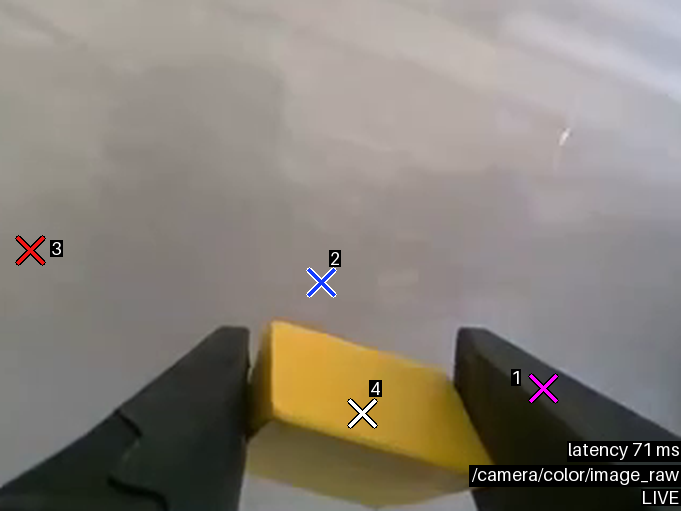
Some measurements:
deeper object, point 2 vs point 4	Point 2
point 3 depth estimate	14.3cm
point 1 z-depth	8.3cm
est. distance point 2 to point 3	6.3cm
